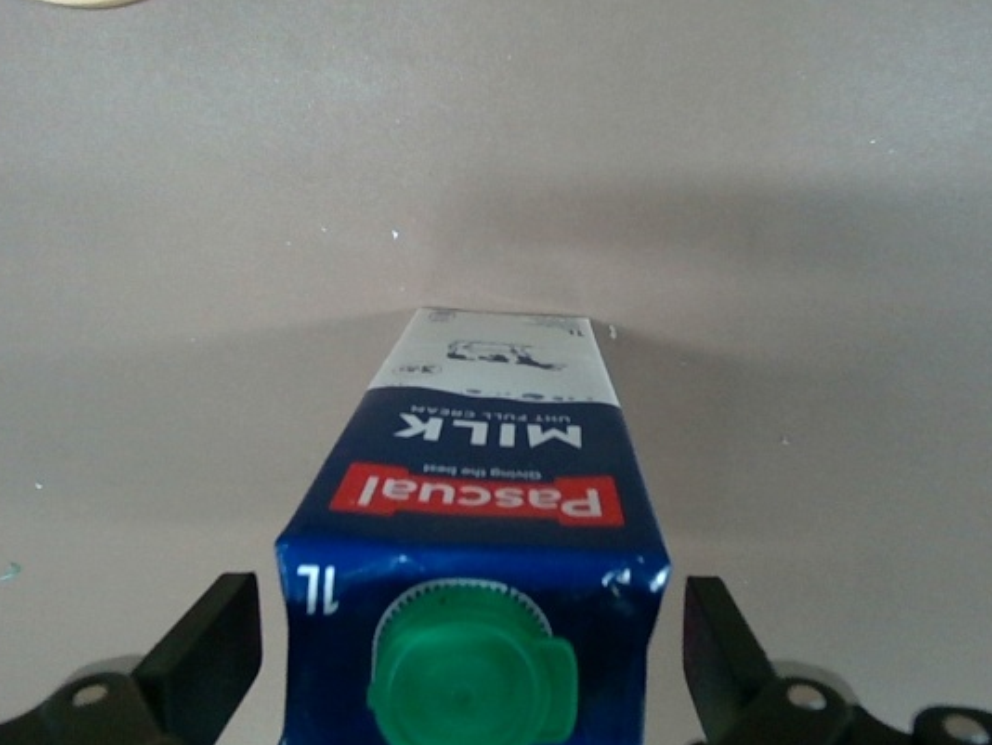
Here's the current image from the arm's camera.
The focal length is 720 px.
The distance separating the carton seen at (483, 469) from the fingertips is 35 mm.
